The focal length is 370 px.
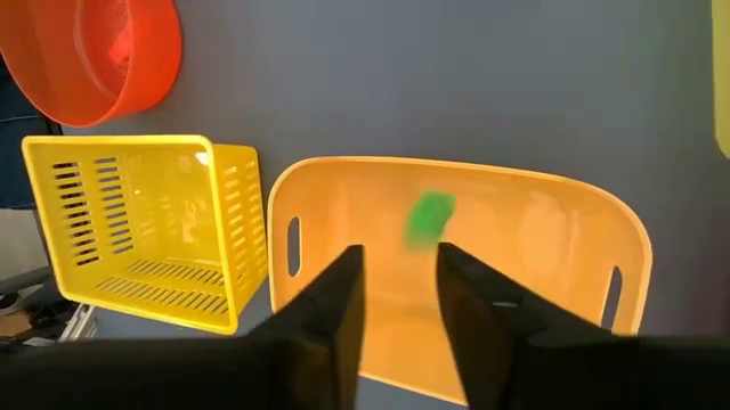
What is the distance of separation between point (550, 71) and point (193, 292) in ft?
0.81

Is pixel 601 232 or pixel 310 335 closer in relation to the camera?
pixel 310 335

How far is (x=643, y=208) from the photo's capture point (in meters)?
0.17

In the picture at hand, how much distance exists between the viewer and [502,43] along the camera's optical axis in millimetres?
178

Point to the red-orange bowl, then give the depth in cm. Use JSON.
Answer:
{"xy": [98, 51], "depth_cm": 26.5}

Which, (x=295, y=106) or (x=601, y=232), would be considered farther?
(x=295, y=106)

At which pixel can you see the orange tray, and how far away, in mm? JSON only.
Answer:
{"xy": [536, 262], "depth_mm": 193}

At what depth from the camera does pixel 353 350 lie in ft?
0.27

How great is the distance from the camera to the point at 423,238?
212 millimetres

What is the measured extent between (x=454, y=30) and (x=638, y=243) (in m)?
0.12

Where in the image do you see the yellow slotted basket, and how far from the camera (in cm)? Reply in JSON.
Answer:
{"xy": [149, 222], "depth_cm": 28.7}

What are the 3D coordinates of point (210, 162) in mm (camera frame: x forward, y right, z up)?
(184, -76, 21)

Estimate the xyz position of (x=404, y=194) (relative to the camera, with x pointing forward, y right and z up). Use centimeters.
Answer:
(21.1, 2.3, 0.6)

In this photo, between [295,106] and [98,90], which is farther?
[98,90]

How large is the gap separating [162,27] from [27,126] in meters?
0.46

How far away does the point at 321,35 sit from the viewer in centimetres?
20.8

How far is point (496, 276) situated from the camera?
0.271 ft

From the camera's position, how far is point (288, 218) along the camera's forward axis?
0.613ft

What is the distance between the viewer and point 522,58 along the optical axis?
0.18 m

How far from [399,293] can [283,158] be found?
0.11m
